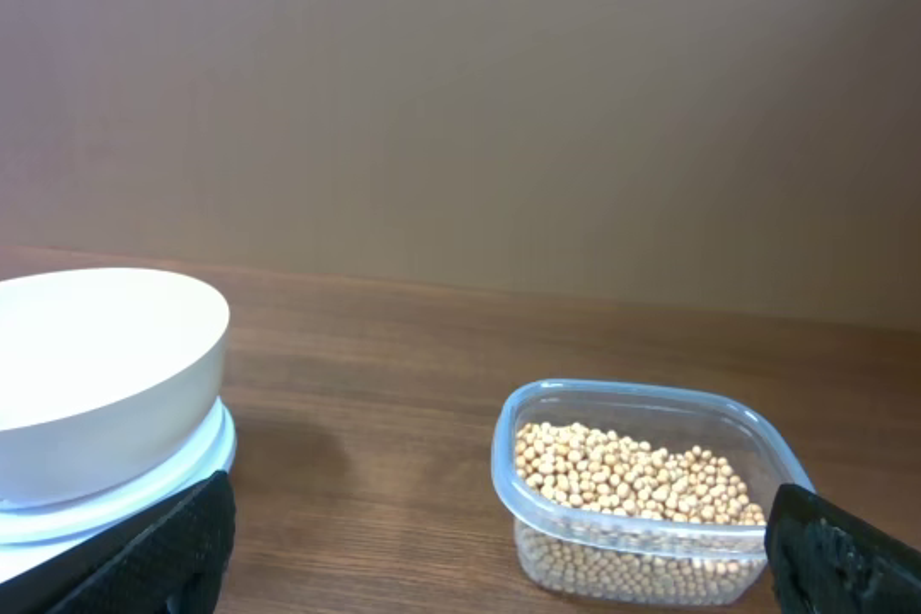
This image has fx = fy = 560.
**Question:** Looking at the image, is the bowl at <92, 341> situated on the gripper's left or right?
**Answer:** Left

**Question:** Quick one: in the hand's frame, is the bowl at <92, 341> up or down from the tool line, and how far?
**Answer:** 9.8 cm down

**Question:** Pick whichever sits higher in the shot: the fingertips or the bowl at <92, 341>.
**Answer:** The bowl at <92, 341>

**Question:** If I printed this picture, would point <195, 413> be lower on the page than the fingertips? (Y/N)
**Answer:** N

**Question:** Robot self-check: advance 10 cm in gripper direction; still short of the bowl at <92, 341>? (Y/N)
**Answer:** Y

